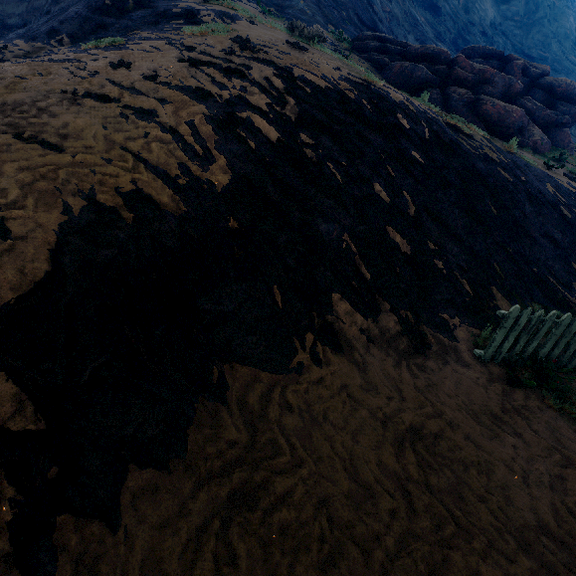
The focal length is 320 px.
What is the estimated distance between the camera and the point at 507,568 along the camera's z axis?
2330mm

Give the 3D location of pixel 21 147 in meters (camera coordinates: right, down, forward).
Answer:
(-2.79, -1.46, 3.29)

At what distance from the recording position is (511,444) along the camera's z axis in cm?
356

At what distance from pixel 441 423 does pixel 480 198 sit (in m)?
7.36

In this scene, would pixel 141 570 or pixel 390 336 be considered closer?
pixel 141 570

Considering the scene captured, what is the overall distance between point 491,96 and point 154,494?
20857mm

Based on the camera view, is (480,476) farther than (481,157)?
No

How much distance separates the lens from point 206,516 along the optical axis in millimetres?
2163

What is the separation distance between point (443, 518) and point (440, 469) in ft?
1.72

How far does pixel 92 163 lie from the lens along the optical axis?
3.45 metres

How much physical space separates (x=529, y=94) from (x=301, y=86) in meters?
19.0

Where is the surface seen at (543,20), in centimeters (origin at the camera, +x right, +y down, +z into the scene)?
(3422, -3578, 4497)

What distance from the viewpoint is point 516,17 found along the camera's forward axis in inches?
1707

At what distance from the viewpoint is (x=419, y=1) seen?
34.6 metres

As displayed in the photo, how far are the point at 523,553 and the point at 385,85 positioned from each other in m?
11.5

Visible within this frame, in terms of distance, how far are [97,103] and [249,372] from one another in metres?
4.35

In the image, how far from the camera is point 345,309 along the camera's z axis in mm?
4551

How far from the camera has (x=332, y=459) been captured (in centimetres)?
283

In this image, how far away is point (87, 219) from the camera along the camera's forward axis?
277 centimetres

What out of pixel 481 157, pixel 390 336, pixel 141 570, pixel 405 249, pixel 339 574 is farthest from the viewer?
pixel 481 157

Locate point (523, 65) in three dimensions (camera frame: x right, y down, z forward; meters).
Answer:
(13.80, -13.03, 19.55)

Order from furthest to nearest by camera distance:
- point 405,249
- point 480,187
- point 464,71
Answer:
point 464,71 → point 480,187 → point 405,249

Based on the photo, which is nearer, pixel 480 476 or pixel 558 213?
pixel 480 476
